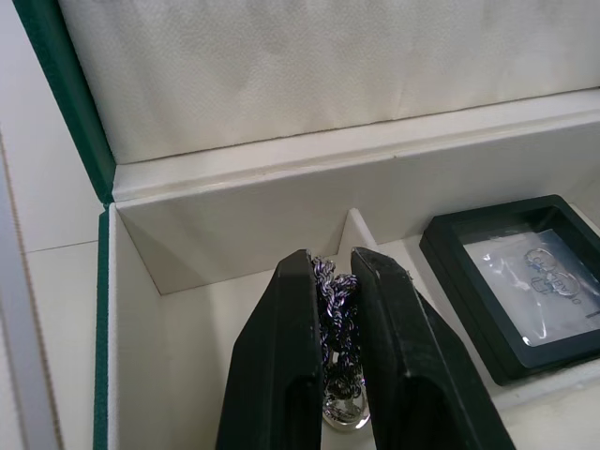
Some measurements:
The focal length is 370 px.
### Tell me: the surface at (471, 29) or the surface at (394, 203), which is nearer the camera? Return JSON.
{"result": "surface at (471, 29)"}

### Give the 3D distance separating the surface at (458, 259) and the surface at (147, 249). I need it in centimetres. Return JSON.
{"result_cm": 12.3}

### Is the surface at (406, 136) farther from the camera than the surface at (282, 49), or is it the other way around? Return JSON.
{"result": "surface at (406, 136)"}

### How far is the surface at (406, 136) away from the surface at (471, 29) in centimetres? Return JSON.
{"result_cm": 4.1}

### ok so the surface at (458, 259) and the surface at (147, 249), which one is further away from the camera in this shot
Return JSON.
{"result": "surface at (458, 259)"}

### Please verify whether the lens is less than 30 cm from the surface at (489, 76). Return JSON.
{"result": true}

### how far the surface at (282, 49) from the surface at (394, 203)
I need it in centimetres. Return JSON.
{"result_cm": 7.4}

